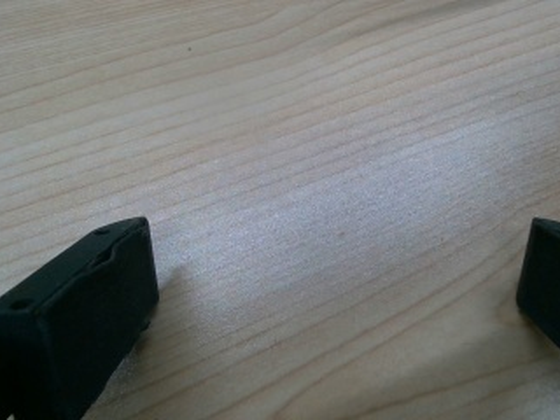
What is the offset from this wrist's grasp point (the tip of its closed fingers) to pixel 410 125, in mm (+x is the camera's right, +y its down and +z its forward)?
(27, -35, 8)

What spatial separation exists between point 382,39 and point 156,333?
12.4 centimetres

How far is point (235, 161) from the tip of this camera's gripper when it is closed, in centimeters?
3.7

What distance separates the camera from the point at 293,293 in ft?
0.321

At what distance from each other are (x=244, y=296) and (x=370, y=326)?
0.107 feet

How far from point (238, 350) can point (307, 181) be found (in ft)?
0.166

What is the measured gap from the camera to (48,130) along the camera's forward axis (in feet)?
0.409

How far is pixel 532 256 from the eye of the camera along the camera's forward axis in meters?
0.078

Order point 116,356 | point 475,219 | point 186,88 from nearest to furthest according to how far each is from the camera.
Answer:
point 116,356, point 475,219, point 186,88

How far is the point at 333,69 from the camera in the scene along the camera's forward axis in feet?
0.436

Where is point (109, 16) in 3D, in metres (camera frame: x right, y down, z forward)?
(-0.066, -0.075, 0.149)

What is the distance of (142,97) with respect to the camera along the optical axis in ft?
0.425

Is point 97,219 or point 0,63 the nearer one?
point 97,219

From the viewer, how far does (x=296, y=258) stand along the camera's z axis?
10.2 cm

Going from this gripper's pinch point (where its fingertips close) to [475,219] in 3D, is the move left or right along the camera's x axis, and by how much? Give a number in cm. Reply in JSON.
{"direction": "right", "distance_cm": 4.0}

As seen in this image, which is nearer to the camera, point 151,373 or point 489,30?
point 151,373

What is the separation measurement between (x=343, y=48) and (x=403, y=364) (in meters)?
0.108

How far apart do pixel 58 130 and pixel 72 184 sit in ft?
0.073

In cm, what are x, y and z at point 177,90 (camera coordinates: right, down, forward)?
(-3.5, -4.1, 13.1)

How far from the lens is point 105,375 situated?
2.77 inches

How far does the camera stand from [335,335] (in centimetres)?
9.3

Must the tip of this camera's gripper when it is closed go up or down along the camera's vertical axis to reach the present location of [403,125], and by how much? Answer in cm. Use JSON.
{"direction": "up", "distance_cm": 3.5}

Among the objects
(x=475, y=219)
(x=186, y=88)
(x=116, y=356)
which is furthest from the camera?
(x=186, y=88)

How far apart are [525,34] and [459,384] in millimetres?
130

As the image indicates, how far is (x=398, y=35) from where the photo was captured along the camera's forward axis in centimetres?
14.0

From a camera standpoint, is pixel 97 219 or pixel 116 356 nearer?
pixel 116 356

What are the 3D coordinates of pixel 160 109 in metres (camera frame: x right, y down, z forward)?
(-0.039, -0.033, 0.127)
